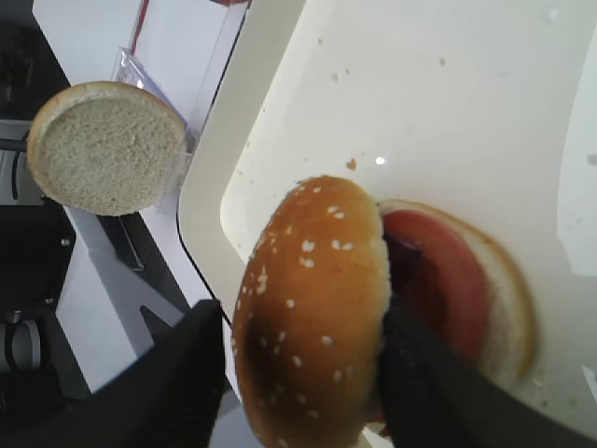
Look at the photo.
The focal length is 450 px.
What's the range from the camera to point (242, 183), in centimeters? 26.5 cm.
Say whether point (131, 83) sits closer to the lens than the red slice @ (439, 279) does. No.
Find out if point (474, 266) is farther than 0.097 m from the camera Yes.
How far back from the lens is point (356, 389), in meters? 0.108 m.
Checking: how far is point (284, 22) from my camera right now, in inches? 9.1 in.
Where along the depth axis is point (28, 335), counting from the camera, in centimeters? 261.7 cm.
